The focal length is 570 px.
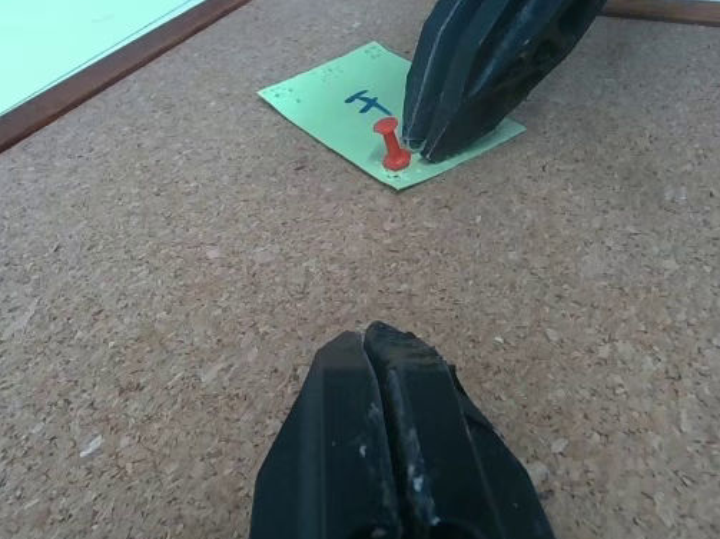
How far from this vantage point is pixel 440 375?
0.080 meters

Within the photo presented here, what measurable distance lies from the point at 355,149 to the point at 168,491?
0.354ft

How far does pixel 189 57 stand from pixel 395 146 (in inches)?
4.34

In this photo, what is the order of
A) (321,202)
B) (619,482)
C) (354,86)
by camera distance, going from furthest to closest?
1. (354,86)
2. (321,202)
3. (619,482)

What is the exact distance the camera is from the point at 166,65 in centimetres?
21.7

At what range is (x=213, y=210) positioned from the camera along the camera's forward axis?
14.7 centimetres

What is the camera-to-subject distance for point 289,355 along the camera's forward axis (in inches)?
4.38

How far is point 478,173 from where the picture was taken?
154mm

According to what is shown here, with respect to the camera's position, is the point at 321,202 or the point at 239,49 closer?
the point at 321,202

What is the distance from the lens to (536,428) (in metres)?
0.098

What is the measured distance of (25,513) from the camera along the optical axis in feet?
0.289

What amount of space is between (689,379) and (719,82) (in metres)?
0.122

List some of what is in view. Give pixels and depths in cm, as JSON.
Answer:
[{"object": "green note", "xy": [385, 105], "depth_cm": 18.3}]

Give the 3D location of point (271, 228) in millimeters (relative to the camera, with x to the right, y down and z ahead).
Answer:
(-22, -10, 141)

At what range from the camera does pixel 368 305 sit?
4.74 inches

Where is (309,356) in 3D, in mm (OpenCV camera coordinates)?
(-10, 17, 111)

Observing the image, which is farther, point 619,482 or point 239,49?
point 239,49
